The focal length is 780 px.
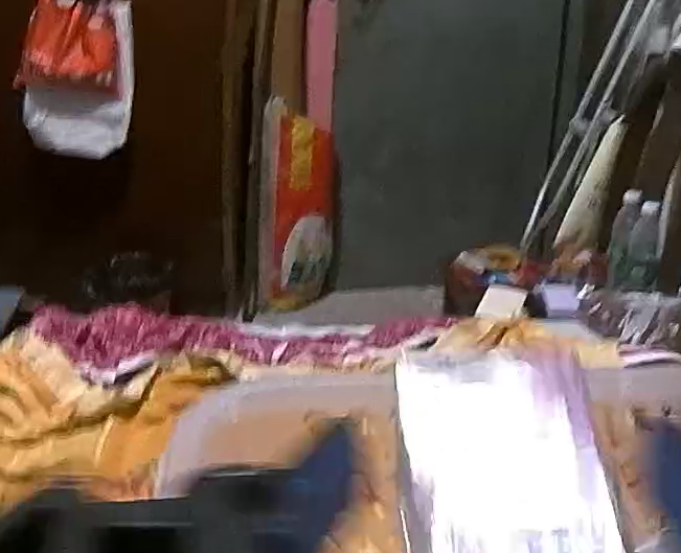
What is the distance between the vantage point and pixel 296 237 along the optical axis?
251.9cm

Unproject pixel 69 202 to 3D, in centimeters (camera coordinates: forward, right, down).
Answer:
(229.4, -84.2, -21.9)

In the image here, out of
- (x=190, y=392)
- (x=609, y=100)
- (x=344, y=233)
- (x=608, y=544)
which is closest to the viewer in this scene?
(x=608, y=544)

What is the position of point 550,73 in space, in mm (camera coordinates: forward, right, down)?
(2535, 705, -698)

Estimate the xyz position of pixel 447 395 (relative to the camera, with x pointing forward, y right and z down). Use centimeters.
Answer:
(16.3, 2.2, 2.5)

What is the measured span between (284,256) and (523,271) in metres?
1.047

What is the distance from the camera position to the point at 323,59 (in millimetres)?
2525

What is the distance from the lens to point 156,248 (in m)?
2.347

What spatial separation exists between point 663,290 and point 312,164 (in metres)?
1.324

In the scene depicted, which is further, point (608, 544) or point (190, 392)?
point (190, 392)

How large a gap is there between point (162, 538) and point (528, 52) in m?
2.624

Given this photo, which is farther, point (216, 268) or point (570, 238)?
point (216, 268)

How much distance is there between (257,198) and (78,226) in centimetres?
58.2

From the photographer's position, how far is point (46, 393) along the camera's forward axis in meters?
1.045

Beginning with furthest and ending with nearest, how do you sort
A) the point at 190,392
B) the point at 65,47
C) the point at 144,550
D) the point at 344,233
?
the point at 344,233 > the point at 65,47 > the point at 190,392 > the point at 144,550

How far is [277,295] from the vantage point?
254.7 cm

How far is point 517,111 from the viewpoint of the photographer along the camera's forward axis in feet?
8.436

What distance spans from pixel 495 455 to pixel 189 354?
1002 millimetres

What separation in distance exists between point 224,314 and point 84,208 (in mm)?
546

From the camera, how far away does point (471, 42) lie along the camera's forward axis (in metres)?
2.492

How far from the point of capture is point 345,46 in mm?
2487

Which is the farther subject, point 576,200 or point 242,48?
point 242,48

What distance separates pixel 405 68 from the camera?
98.98 inches
